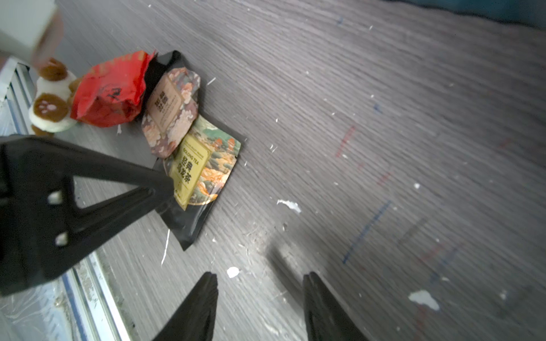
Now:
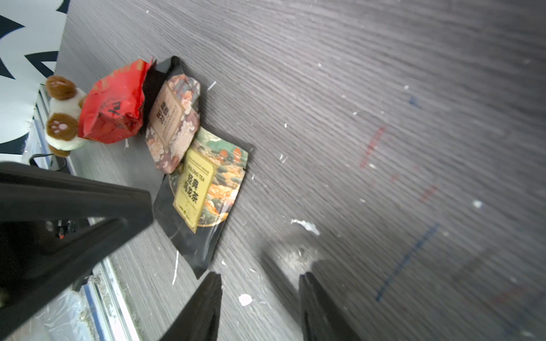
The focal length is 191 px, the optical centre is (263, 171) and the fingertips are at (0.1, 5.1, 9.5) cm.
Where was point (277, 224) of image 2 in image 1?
[265, 204]
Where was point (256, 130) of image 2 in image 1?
[251, 123]
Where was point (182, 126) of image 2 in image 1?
[181, 114]
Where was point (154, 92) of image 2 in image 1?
[153, 82]
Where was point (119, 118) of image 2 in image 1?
[118, 103]
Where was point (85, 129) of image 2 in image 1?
[79, 111]
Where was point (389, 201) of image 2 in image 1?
[356, 184]
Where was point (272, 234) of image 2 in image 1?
[260, 213]
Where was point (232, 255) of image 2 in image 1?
[222, 233]
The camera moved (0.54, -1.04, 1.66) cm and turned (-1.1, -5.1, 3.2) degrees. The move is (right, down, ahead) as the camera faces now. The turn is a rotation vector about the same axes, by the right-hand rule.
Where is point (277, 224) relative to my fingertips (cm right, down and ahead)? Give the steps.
Same point in image 1: (265, 204)
Lens distortion: small
Without the rotation = (265, 204) rotated by (1.1, 5.1, -3.2) degrees = (284, 200)
Shift in y = 200 − 224 = -24 px
Pixels from centre = 200 − 171 = 29 px
Depth = (focal length × move down − pixels from centre × move ahead) / shift = (191 × (-1.04) − 29 × 1.66) / (-24) = (-198.64 − 48.14) / (-24) = -246.78 / (-24) = 10.3 cm
Right of the camera ≈ 0.8 cm
Down from the camera ≈ 2.7 cm
From the fingertips = (right, down, depth) − fingertips = (0.8, 2.7, 10.3) − (0.1, 5.1, 9.5) = (0.7, -2.4, 0.8) cm
If I closed now, would that point be between the fingertips? no
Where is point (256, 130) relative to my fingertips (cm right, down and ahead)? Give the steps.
Same point in image 1: (251, 123)
Lens distortion: small, but non-square pixels can throw off triangulation
Depth ≈ 11.6 cm
Right of the camera ≈ -0.4 cm
Down from the camera ≈ -2.3 cm
From the fingertips = (right, down, depth) − fingertips = (-0.4, -2.3, 11.6) − (0.1, 5.1, 9.5) = (-0.5, -7.4, 2.1) cm
If I closed now, would that point be between the fingertips? no
